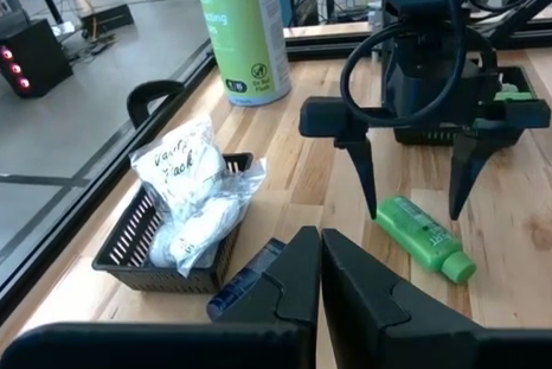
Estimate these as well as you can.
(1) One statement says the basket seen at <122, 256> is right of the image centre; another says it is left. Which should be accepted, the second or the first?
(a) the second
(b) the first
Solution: a
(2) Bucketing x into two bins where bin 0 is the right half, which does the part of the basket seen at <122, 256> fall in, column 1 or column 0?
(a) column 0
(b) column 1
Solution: b
